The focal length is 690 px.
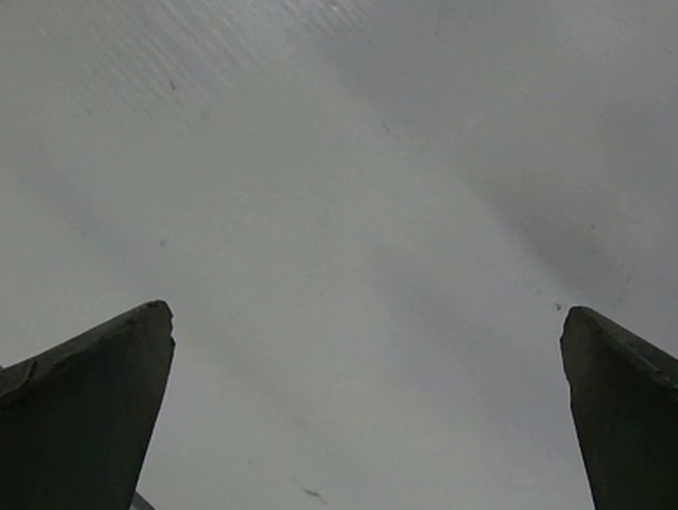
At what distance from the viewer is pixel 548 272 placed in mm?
238

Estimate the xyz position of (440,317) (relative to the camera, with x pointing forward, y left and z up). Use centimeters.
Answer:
(26.2, -3.9, -2.4)

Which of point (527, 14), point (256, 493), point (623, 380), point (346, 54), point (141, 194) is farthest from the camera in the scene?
point (256, 493)

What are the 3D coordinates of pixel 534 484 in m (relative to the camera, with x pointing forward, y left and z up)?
(0.281, -0.082, -0.096)

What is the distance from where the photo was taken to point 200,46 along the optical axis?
24.6 centimetres

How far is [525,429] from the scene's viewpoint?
0.888 feet

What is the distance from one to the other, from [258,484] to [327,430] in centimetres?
5.7

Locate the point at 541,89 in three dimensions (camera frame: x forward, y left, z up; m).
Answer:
(0.211, -0.064, 0.053)

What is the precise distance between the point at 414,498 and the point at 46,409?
0.780 ft

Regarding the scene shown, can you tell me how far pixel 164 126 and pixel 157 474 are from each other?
7.47 inches

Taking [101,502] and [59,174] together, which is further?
[59,174]

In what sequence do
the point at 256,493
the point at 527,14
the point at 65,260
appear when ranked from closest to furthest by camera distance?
the point at 527,14, the point at 65,260, the point at 256,493

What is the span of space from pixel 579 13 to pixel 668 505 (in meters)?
0.154

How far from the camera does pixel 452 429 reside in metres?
0.283

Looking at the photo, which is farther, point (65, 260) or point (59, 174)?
point (65, 260)

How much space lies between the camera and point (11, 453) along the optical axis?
9.2 centimetres

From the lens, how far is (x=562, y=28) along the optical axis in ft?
0.661

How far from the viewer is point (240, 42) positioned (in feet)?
0.788

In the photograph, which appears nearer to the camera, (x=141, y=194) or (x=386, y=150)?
(x=386, y=150)

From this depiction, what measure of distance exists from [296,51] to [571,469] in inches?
7.64

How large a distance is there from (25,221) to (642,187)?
25.8cm

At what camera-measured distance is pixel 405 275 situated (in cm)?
25.8

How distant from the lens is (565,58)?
0.205 meters
